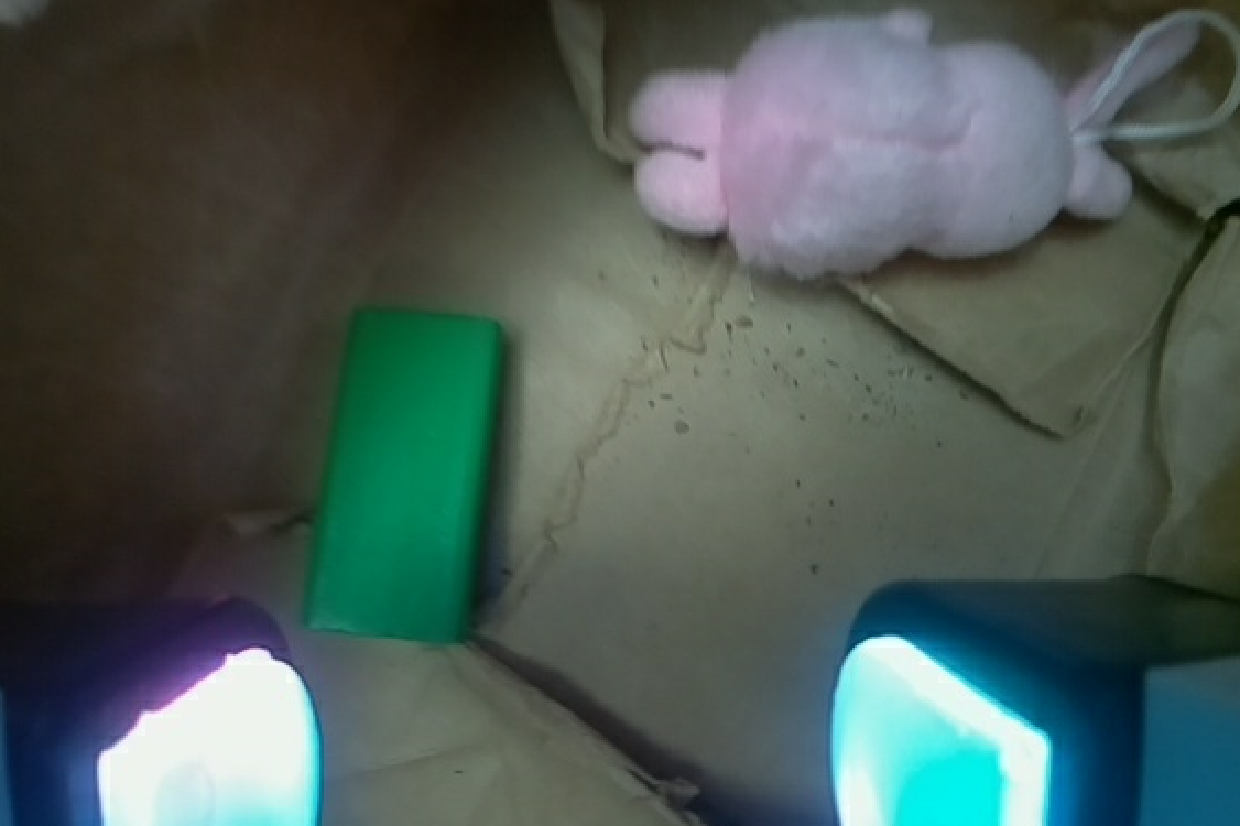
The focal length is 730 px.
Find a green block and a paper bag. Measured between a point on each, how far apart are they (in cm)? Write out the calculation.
Green block: pixel (404, 472), depth ≈ 14.1 cm
Paper bag: pixel (809, 496), depth ≈ 14.8 cm
Difference across the image ≈ 8.2 cm
Depth difference = 14.8 − 14.1 = 0.7 cm
Straight-line distance = √(difference across the image² + depth difference²) = √(8.2² + 0.7²) = 8.2 cm
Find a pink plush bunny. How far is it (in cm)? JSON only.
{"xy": [884, 144], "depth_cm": 11.3}
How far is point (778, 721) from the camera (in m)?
0.142
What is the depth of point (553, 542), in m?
0.154
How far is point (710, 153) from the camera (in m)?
0.137
